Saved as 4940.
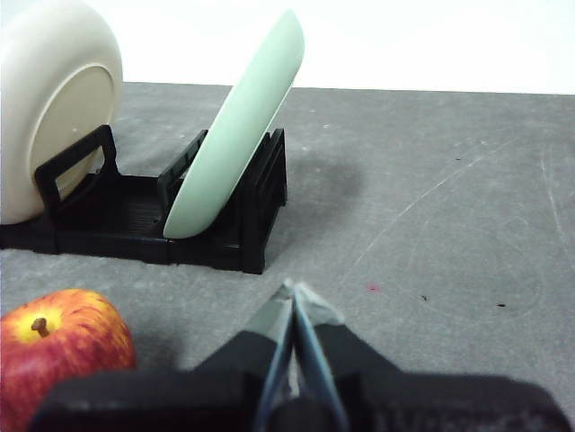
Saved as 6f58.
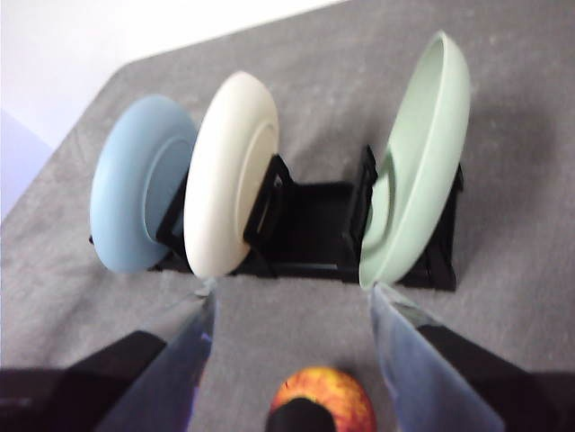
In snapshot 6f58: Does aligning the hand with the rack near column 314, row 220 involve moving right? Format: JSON {"value": true}
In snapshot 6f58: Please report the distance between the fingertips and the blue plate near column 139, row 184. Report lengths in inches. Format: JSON {"value_in": 11.8}
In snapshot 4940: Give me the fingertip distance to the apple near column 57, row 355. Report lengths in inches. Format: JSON {"value_in": 4.9}
